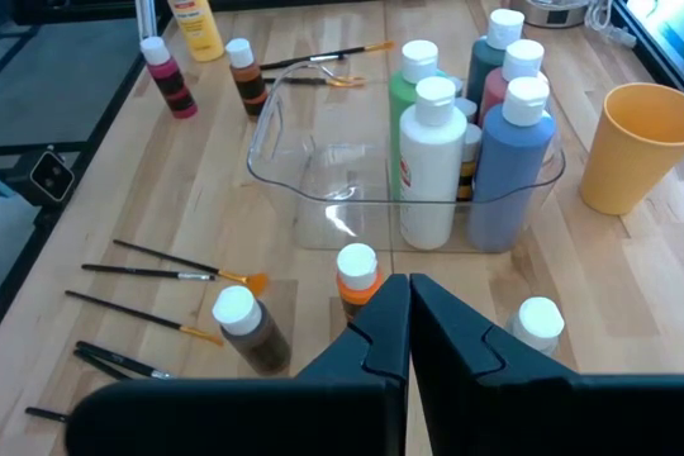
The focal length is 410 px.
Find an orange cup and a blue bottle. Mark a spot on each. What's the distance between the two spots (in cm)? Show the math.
Orange cup: at (655, 120), depth ≈ 37.3 cm
Blue bottle: at (518, 126), depth ≈ 28.0 cm
Offset across the image ≈ 16.2 cm
Depth offset = 37.3 − 28.0 = 9.3 cm
Distance = √(offset across the image² + depth offset²) = √(16.2² + 9.3²) = 18.7 cm
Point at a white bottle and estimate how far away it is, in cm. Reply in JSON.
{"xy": [433, 120], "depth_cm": 28.0}
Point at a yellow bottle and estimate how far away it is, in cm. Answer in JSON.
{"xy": [191, 24], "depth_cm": 58.0}
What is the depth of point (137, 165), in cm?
49.1
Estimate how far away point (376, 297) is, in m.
0.089
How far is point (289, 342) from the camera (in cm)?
35.0
